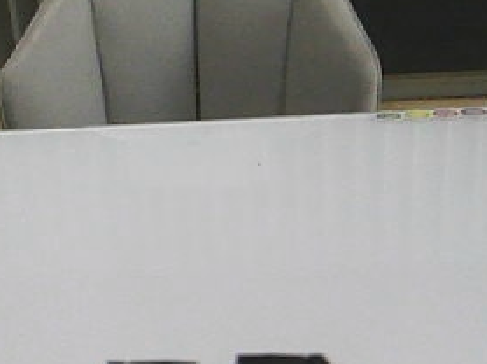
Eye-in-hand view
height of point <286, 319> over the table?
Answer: 0.0 cm.
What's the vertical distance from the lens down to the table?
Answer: 27.1 cm.
